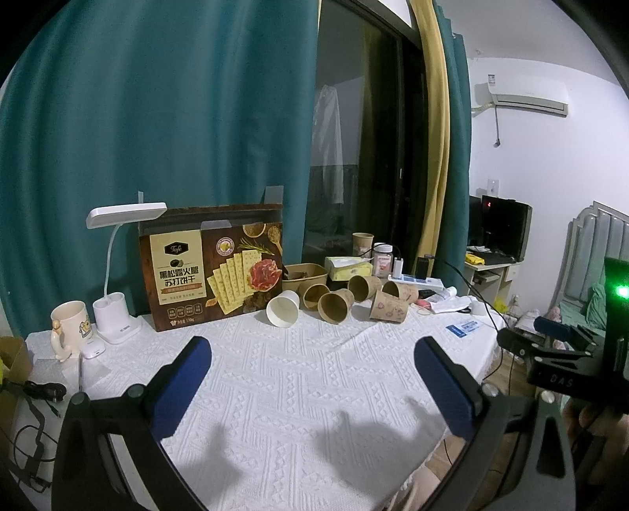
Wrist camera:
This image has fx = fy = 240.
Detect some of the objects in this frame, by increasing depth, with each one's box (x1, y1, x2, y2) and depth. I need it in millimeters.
1. white desk lamp: [86, 202, 167, 344], 390 mm
2. cardboard box: [139, 204, 283, 331], 472 mm
3. blue and white packet: [446, 320, 480, 338], 497 mm
4. paper cup: [370, 290, 409, 323], 527 mm
5. paper cup: [266, 290, 299, 328], 528 mm
6. paper cup: [318, 289, 354, 324], 559 mm
7. paper cup: [382, 281, 419, 304], 601 mm
8. paper cup: [299, 282, 330, 310], 622 mm
9. paper cup: [348, 276, 383, 302], 656 mm
10. paper cup: [352, 232, 374, 258], 809 mm
11. teal curtain: [433, 4, 471, 286], 1084 mm
12. black computer monitor: [482, 195, 532, 261], 1382 mm

